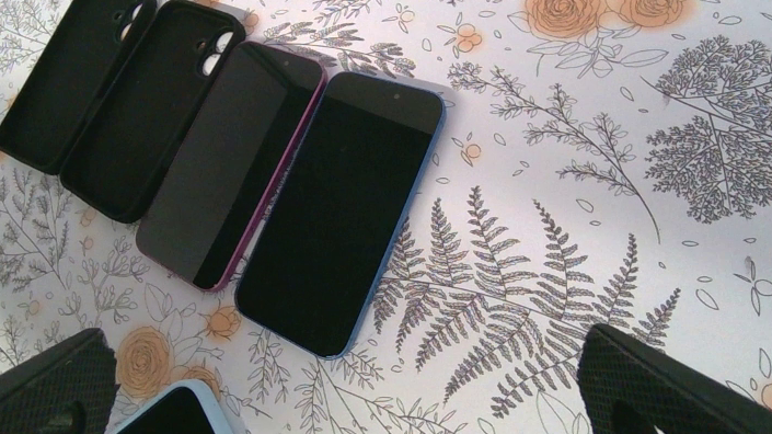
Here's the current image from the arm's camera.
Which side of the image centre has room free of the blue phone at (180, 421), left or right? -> right
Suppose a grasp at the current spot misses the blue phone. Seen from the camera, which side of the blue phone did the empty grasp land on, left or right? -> right
